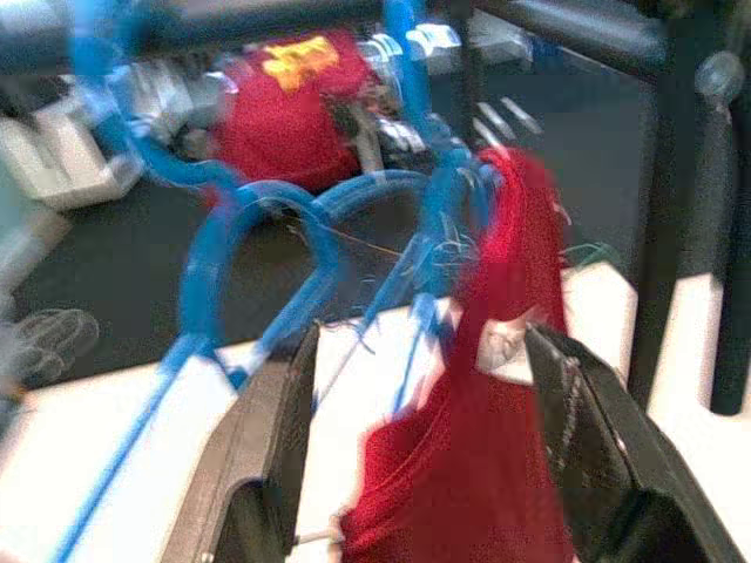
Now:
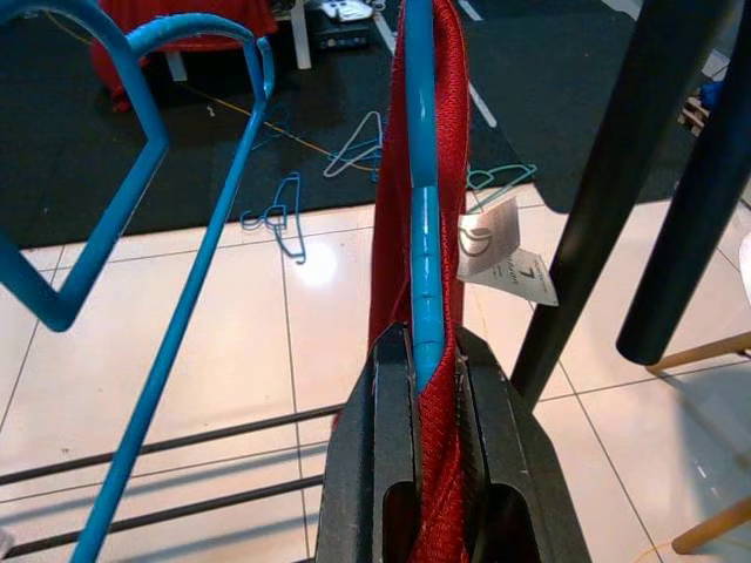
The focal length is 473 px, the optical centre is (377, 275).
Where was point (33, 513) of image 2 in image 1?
out of view
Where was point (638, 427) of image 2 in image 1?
out of view
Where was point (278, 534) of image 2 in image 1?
out of view
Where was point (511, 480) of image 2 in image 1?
on the gripper
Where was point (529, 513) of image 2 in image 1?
on the gripper
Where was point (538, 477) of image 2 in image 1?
on the gripper
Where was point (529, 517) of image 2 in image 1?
on the gripper
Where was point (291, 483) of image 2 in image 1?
out of view
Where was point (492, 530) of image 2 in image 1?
on the gripper
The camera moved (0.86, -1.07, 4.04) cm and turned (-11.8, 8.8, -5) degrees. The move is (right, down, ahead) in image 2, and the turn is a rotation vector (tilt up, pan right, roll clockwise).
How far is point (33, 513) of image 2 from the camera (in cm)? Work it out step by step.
Same point in image 1: out of view, so can't triangulate
Depth ≈ 76.0 cm
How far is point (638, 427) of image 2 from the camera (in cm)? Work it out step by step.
Same point in image 1: out of view, so can't triangulate
Depth ≈ 85.7 cm
